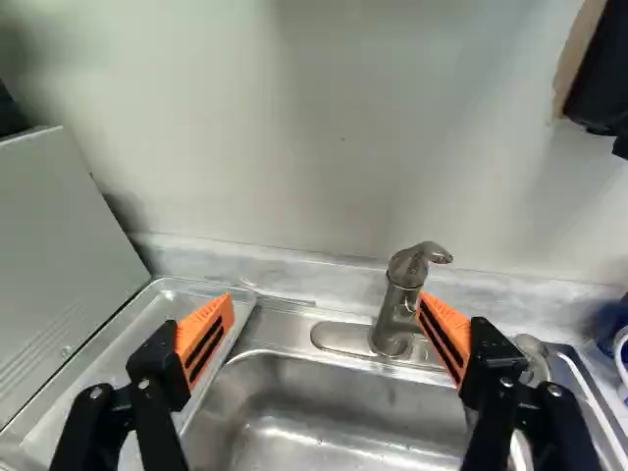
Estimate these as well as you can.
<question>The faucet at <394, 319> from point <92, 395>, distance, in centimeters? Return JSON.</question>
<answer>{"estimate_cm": 29}</answer>
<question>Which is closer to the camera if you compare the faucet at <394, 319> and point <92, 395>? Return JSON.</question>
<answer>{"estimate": "point <92, 395>"}</answer>
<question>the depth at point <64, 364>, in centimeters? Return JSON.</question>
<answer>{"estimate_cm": 34}</answer>
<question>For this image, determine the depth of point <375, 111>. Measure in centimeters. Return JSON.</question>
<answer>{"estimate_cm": 29}</answer>
